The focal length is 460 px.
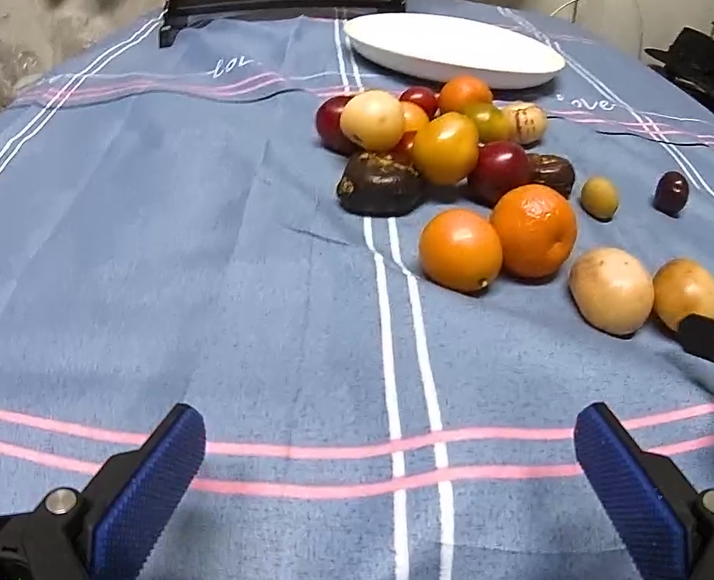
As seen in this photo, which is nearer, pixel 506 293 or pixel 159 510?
pixel 159 510

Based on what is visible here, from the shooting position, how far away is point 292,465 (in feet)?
0.447

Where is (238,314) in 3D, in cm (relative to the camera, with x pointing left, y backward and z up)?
(5.1, -19.3, -1.1)

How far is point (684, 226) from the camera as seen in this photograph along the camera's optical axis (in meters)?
0.267

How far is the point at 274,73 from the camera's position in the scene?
1.255 feet

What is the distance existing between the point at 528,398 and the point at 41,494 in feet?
0.587

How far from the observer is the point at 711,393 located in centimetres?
14.8

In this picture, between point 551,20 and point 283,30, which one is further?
point 551,20

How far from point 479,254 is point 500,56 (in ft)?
1.438

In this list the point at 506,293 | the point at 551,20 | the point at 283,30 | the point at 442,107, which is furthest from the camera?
the point at 551,20

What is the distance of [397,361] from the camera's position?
0.169 metres

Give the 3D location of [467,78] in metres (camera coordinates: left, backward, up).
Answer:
(-0.085, -0.324, 0.167)

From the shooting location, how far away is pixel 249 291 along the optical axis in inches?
7.96

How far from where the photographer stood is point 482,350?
0.560 ft

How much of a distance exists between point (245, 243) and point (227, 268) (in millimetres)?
19

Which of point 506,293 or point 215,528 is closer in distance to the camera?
point 215,528

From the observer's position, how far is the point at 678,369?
16.6 centimetres

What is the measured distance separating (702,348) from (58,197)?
37.4 centimetres

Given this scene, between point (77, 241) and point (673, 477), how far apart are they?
0.280 metres

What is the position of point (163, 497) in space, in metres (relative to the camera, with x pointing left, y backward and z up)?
(0.043, -0.085, -0.045)

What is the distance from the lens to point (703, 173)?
0.330 metres

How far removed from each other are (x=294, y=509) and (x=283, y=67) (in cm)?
42.1

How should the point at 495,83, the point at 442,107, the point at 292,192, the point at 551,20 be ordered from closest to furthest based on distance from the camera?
the point at 292,192 < the point at 442,107 < the point at 495,83 < the point at 551,20
